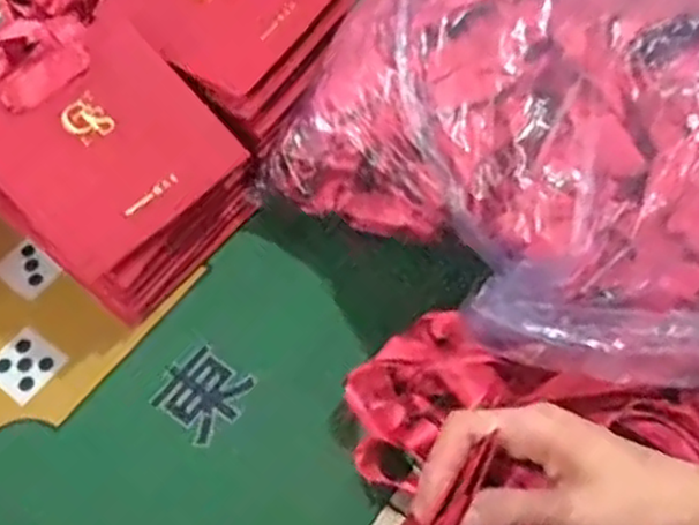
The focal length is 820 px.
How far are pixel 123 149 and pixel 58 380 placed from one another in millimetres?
166

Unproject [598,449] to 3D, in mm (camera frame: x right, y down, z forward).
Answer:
(120, 90, 406)

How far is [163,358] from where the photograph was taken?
0.604 metres

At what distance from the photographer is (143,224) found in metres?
0.548

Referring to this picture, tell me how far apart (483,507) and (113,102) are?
347 millimetres

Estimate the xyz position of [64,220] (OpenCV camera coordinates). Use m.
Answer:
(-0.187, -0.027, 0.533)

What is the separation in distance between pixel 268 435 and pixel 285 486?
3.9 centimetres

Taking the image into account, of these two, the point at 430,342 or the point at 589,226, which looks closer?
the point at 589,226

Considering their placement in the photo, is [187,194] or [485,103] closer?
[485,103]

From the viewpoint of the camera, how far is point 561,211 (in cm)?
44.6

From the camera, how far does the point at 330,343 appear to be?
622mm

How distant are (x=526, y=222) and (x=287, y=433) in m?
0.261

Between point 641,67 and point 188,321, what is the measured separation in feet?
1.173

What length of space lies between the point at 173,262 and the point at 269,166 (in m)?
0.095

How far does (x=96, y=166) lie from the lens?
53.8cm

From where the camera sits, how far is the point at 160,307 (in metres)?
0.574

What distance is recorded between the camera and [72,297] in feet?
1.928

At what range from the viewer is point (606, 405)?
49.6 cm

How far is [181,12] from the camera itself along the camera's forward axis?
1.929ft

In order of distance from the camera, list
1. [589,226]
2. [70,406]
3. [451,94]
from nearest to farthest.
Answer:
[589,226] → [451,94] → [70,406]

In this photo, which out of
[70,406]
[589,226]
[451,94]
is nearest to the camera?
[589,226]

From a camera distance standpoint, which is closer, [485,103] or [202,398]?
[485,103]

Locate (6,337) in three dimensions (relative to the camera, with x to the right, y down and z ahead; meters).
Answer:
(-0.243, 0.053, 0.575)
